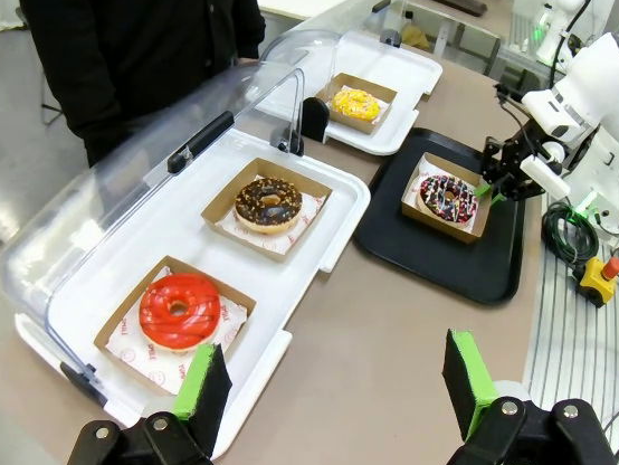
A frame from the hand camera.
Less than 980 mm from the camera: is that where the dark sprinkled donut at [269, 203] is? Answer: yes
How much more distant from the viewpoint is pixel [410, 110] than the red donut at [180, 312], in millimetres? Reply in plain English. Answer: 342 mm.
Compared to pixel [144, 174], how much farther from the lens is the yellow donut at [355, 104], in millimetres? Reply in plain English. Answer: It's 351 mm farther away.
